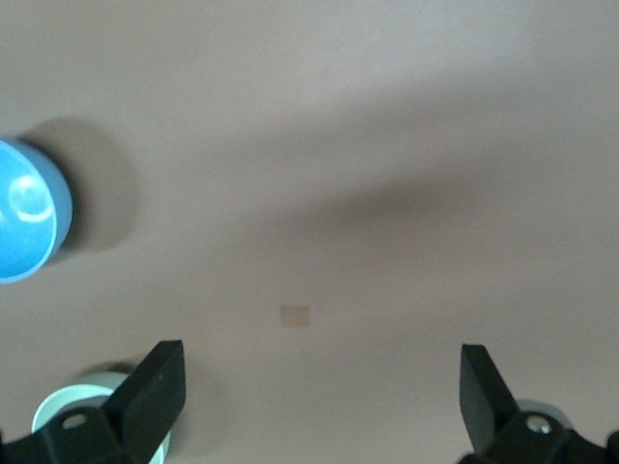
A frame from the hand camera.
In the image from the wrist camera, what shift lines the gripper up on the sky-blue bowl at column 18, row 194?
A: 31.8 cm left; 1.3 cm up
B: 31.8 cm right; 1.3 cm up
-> A: 31.8 cm left; 1.3 cm up
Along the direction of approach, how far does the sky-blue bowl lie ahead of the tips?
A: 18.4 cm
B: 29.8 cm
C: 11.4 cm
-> B: 29.8 cm
